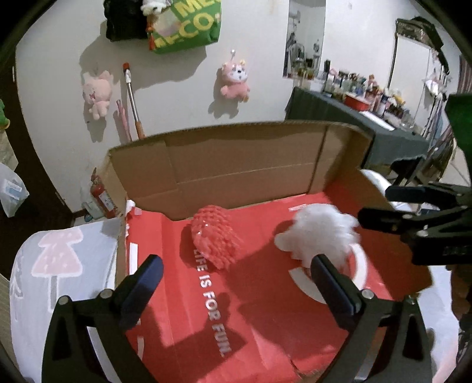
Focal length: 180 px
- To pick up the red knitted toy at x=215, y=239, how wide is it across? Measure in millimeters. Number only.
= 45
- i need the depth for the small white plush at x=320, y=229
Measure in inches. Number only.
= 7.4
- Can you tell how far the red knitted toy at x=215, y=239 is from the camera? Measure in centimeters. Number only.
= 19.1
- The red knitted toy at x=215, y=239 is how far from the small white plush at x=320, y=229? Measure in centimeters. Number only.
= 11.8
